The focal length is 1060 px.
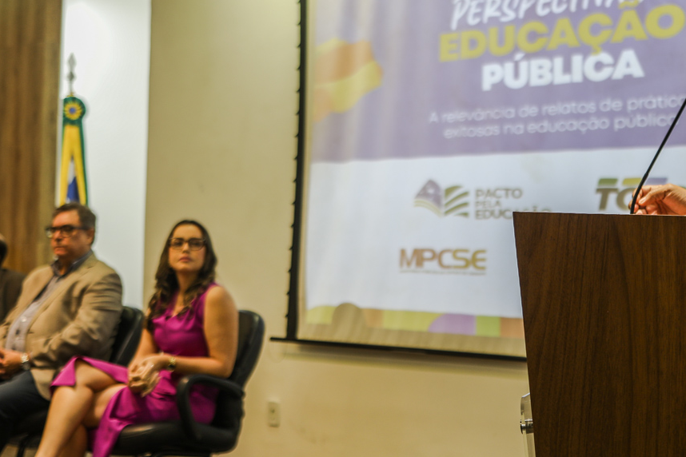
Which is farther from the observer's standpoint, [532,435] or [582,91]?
[582,91]

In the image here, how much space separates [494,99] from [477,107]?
0.28 feet

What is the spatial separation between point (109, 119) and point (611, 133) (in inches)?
193

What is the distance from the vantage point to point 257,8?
17.1ft

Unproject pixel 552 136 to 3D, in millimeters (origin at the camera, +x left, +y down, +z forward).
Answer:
(-810, -357, 4068)

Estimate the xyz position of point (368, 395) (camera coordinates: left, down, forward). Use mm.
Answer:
(-111, 726, 4662)

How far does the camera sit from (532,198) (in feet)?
13.5

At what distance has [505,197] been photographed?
4.19 meters

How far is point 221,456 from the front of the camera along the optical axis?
5248mm

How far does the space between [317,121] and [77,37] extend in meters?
3.86

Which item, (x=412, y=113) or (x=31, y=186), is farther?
(x=31, y=186)

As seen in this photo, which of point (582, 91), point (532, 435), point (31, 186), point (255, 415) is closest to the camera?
point (532, 435)

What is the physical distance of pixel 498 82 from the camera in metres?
4.24

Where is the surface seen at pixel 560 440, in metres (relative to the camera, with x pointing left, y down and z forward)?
(-0.29, 0.28, 1.40)

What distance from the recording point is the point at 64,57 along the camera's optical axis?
27.7 ft

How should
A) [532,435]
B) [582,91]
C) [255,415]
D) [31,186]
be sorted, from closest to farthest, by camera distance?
[532,435] < [582,91] < [255,415] < [31,186]

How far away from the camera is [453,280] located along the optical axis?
4320 mm

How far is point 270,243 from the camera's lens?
16.7 ft

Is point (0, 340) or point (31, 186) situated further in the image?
point (31, 186)

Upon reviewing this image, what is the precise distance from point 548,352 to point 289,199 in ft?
12.1

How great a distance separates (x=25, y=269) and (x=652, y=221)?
5.60 meters

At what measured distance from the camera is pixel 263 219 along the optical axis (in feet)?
16.9

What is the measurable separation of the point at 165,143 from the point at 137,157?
2302 millimetres
